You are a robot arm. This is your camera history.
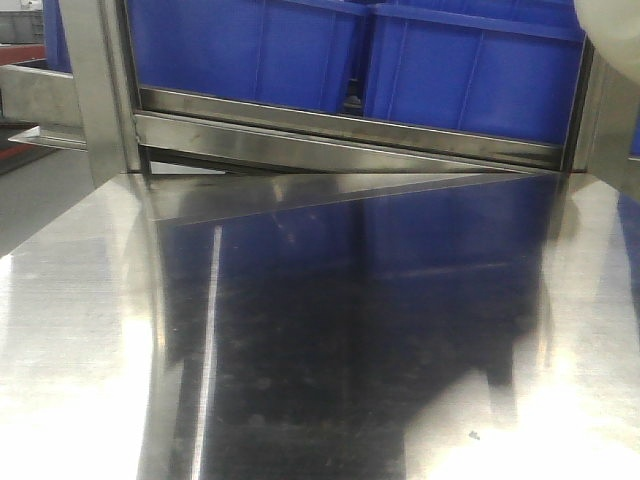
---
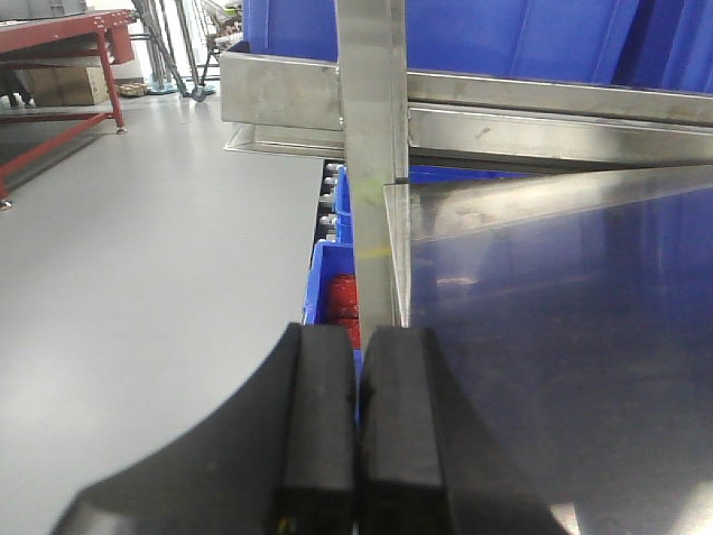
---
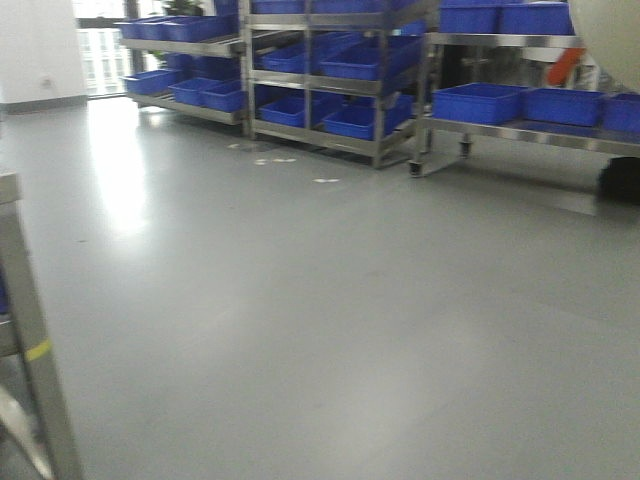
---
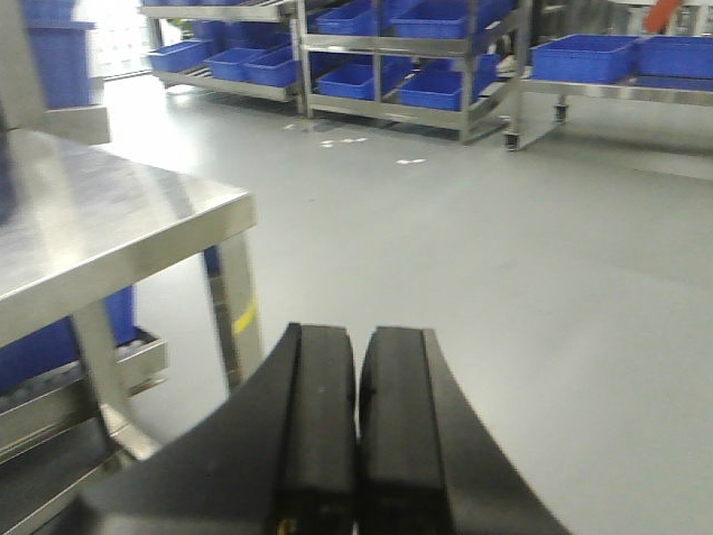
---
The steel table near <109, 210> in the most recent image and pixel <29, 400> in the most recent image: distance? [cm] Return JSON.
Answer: {"answer_cm": 66.9}
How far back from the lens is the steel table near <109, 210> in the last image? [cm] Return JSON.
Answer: {"answer_cm": 54.0}
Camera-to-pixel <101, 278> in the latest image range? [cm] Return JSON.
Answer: {"answer_cm": 45.1}
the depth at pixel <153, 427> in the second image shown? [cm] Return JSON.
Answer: {"answer_cm": 130.2}
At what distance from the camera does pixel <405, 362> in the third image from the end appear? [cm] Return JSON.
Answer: {"answer_cm": 10.2}
